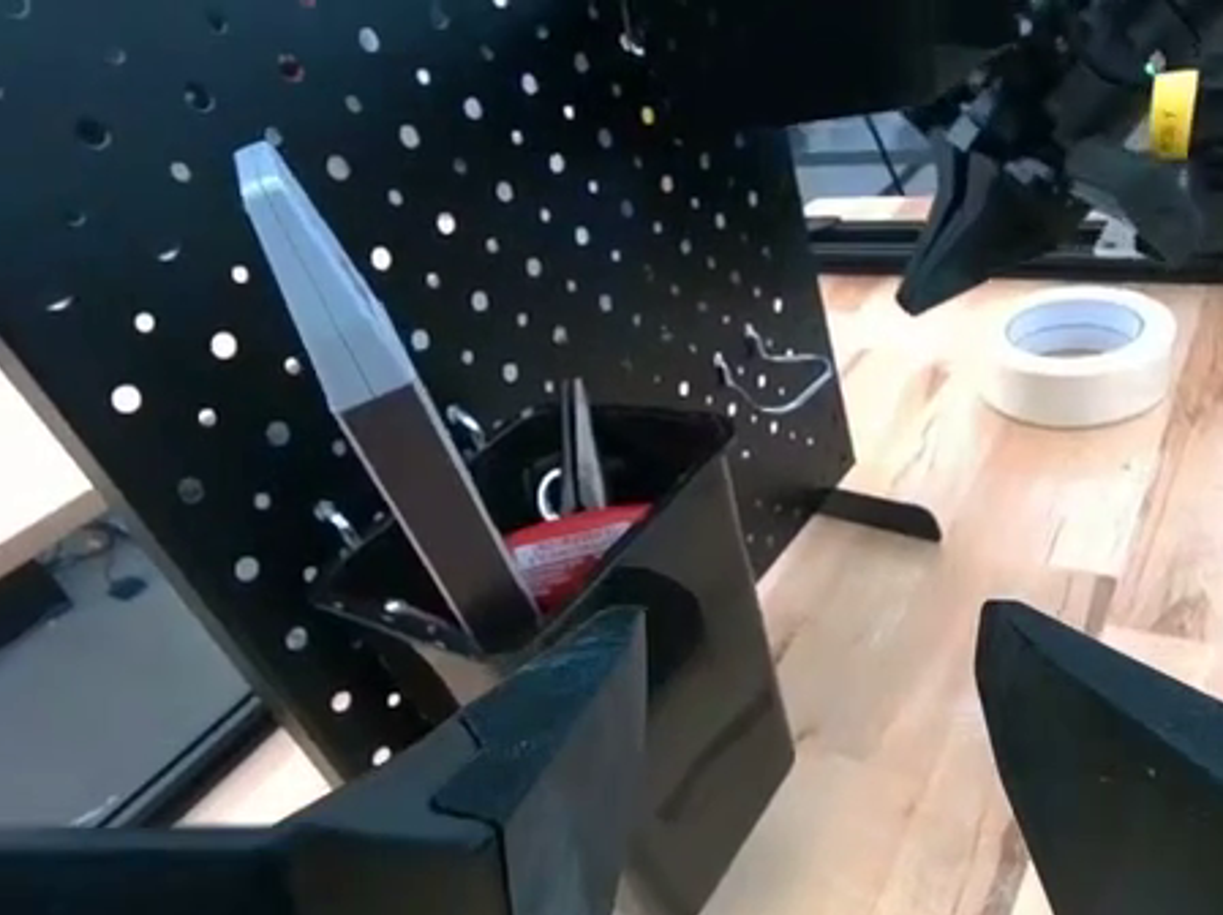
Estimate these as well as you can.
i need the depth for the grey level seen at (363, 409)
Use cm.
15.9
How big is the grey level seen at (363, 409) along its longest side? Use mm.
111
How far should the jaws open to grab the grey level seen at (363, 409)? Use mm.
16
